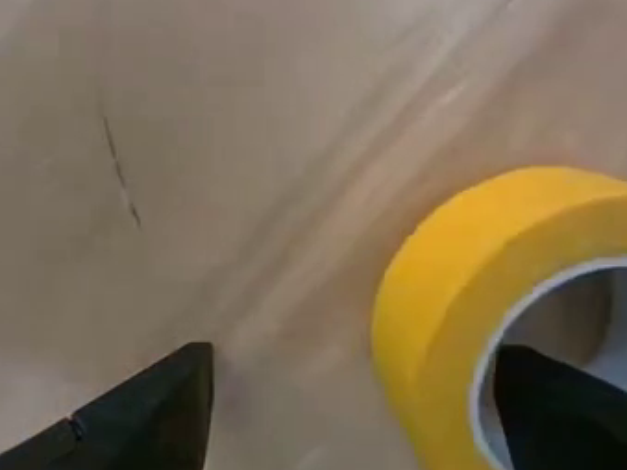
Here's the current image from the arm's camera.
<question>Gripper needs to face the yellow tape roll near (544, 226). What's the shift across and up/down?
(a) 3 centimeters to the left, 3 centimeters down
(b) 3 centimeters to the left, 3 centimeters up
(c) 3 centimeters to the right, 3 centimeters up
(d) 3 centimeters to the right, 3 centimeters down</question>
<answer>c</answer>
